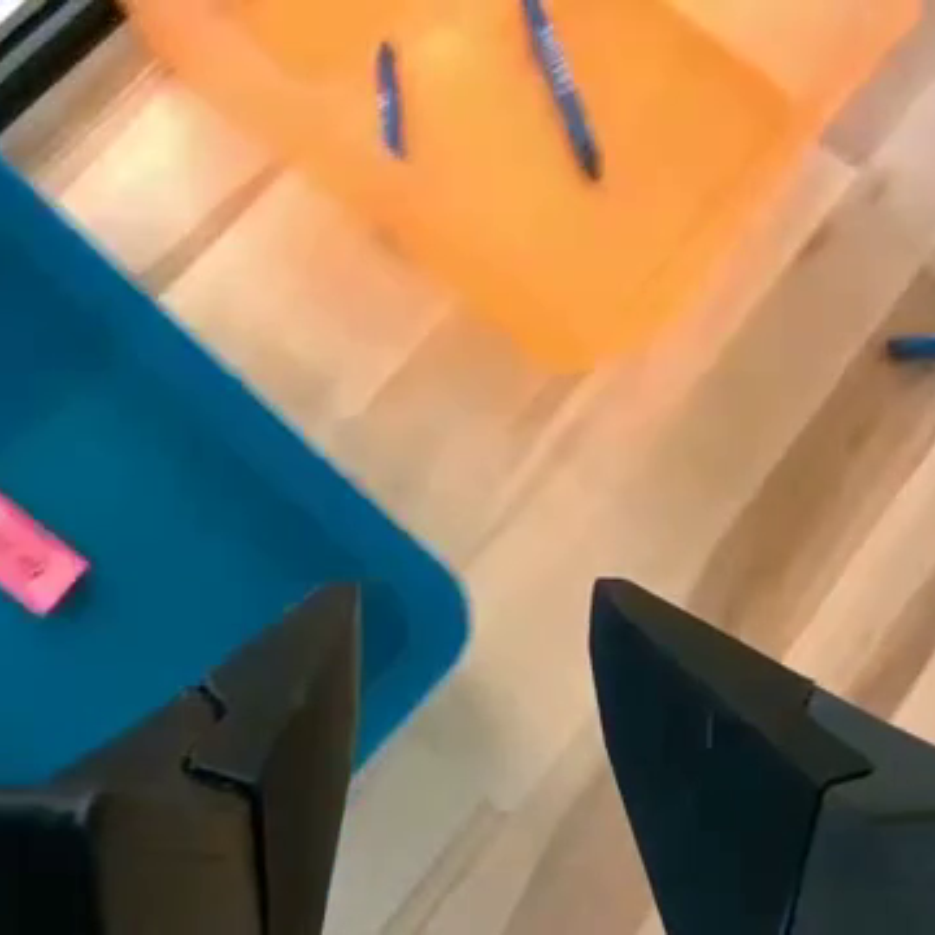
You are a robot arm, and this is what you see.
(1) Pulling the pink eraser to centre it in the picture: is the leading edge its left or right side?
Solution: Right
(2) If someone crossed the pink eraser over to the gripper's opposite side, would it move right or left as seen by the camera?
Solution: Right
